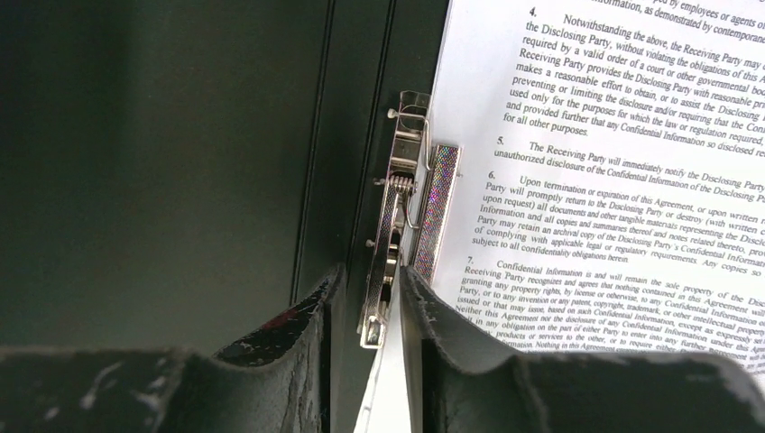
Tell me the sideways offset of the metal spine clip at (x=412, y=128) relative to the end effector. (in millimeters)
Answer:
Approximately 15 millimeters to the right.
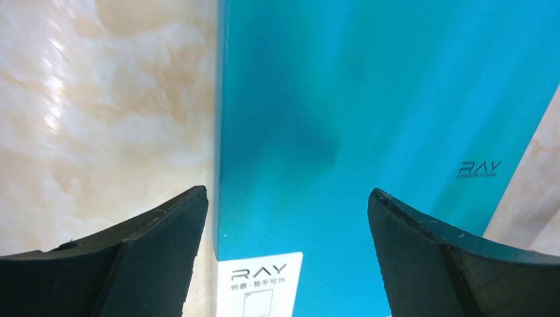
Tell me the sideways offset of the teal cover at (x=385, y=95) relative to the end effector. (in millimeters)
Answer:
Approximately 59 millimeters to the right.
